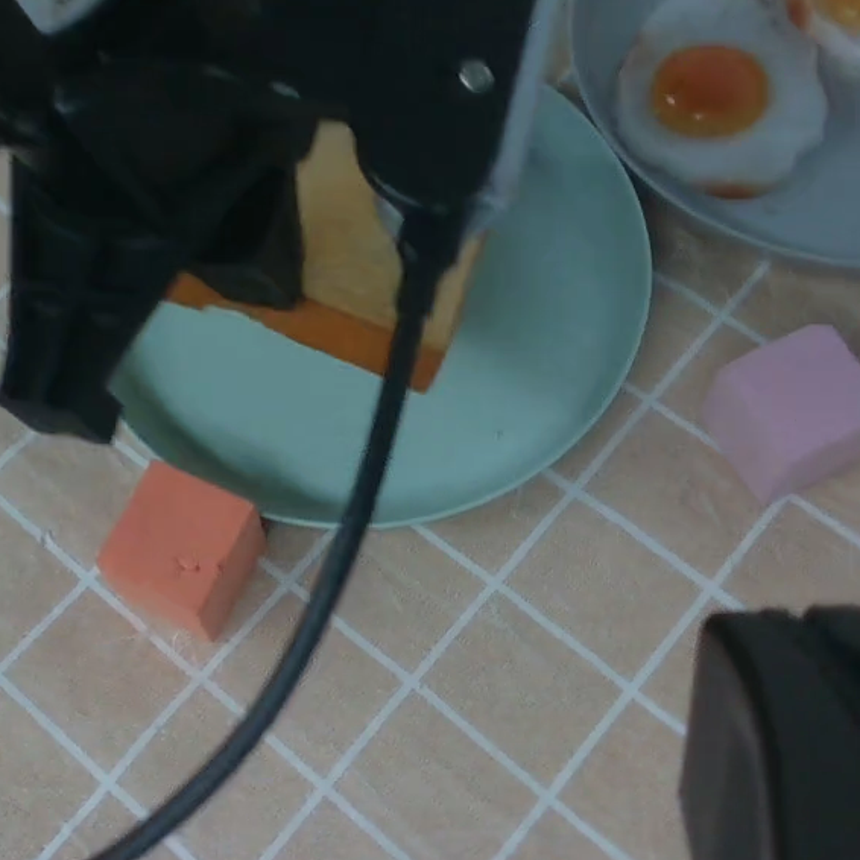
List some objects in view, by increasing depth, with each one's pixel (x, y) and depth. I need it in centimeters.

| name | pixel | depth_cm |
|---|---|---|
| orange block | [183, 550] | 39.6 |
| green plate | [550, 331] | 44.8 |

